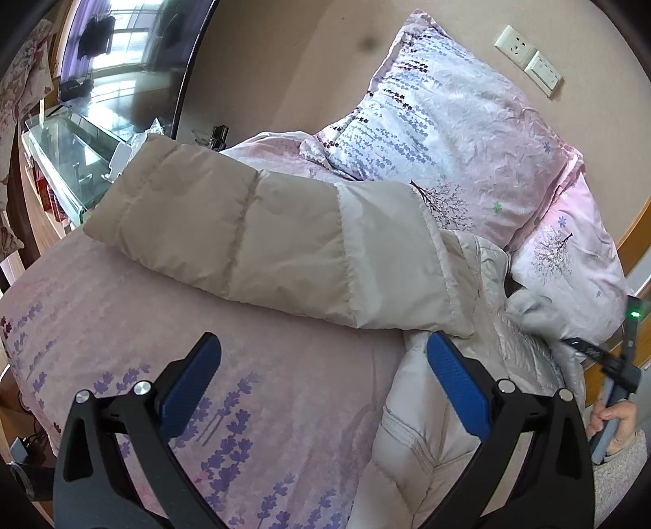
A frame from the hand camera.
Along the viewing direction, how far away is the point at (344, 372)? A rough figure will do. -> 0.17 meters
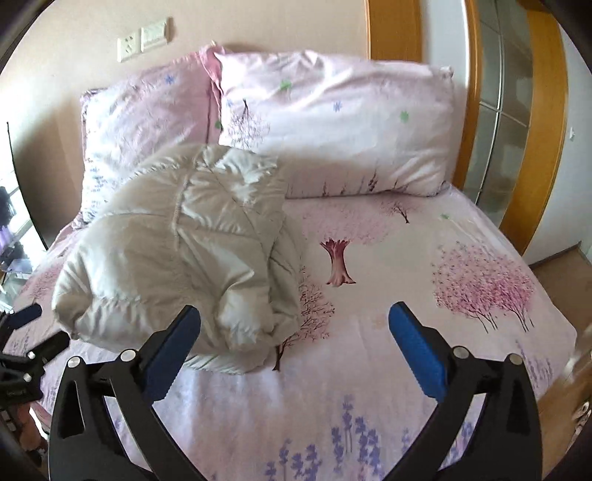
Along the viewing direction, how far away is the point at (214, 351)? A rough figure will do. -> 0.16 meters
